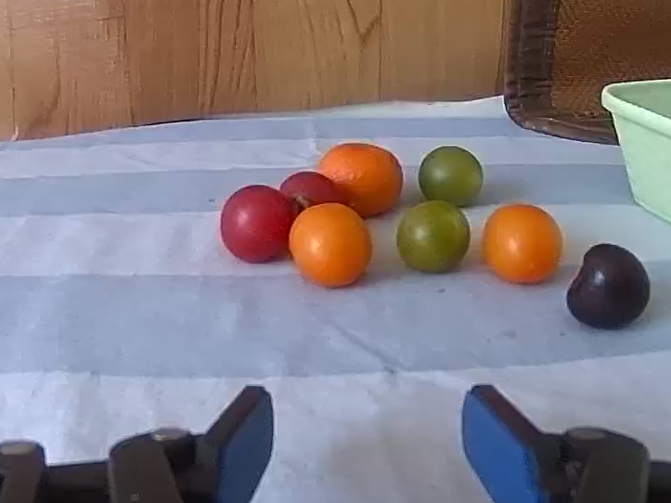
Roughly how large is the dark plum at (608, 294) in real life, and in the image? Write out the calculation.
True span ≈ 2.9 cm
Edges: (592, 329), (629, 252)
Span in pixels = √((629 - 592)² + (329 - 252)²) = 85 px
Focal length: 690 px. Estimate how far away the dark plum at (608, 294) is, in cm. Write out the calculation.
Depth = focal length × true span / span in pixels = 690 × 2.9 / 85 = 23.5 cm
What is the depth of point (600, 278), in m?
0.223
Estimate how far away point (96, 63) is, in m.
0.447
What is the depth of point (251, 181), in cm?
35.4
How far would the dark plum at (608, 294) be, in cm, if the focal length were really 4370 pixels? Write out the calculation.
Depth = focal length × true span / span in pixels = 4370 × 2.9 / 85 = 149.1 cm
